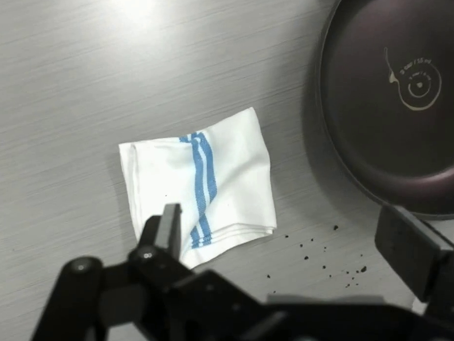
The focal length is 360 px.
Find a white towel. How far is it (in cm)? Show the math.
Location: (202, 170)
Edges: (130, 213), (269, 174)
Apparent size = sqrt((269 - 130)**2 + (213 - 174)**2) = 144 px
True size ~ 16.4 cm
Distance from the camera = focal length * true size / apparent size = 360 * 16.4 / 144 = 41.0 cm
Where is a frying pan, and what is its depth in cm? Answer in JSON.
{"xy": [419, 68], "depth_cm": 42.1}
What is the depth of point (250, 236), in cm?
42.5
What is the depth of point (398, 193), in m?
0.42
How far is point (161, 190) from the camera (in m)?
0.41
